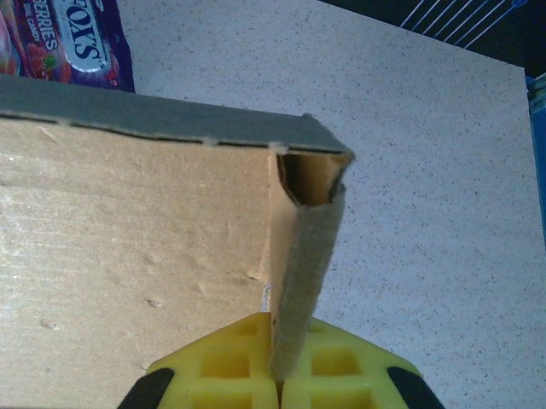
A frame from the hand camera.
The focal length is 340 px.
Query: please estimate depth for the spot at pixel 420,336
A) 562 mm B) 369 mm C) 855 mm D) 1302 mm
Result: B
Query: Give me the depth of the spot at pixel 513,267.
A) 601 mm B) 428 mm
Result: B
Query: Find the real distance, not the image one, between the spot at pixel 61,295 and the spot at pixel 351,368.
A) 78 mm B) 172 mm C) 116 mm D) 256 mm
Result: C
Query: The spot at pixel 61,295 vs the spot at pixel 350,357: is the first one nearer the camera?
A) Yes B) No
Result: B
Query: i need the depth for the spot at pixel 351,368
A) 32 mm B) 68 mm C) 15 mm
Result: B
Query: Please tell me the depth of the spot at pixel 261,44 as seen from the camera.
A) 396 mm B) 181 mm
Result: A
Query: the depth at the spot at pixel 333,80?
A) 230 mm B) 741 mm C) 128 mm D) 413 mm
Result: D
